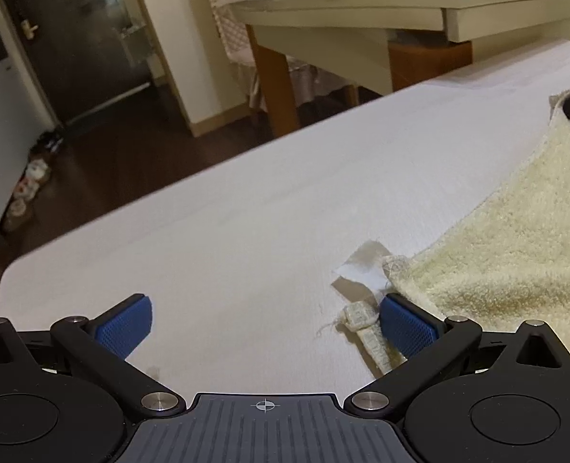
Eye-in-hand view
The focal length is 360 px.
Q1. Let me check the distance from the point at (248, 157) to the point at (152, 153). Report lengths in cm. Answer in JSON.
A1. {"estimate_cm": 171.7}

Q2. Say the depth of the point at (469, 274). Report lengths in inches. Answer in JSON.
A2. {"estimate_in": 5.9}

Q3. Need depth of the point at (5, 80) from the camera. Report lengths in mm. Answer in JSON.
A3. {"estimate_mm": 1885}

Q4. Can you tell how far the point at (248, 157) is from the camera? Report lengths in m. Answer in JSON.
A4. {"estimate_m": 0.296}

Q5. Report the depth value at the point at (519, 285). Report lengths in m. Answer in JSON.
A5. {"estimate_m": 0.134}

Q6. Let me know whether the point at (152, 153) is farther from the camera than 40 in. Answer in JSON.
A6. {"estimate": true}

